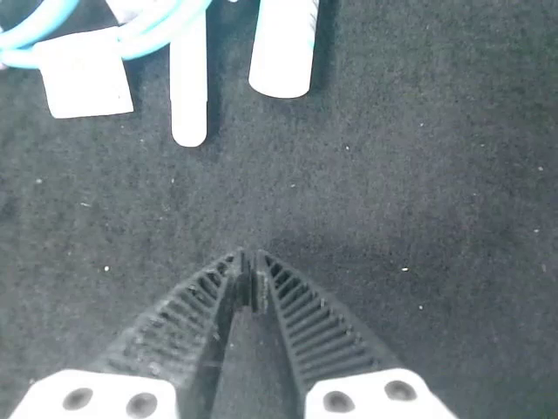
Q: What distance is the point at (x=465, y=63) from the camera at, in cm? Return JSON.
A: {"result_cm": 15}
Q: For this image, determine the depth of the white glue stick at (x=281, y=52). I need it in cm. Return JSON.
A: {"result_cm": 14}
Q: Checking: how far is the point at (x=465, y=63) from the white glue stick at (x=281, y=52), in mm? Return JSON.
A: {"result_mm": 71}
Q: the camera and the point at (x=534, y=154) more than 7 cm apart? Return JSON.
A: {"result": true}
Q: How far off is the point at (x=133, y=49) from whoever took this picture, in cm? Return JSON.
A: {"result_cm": 14}
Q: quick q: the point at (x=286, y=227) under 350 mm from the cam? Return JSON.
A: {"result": true}
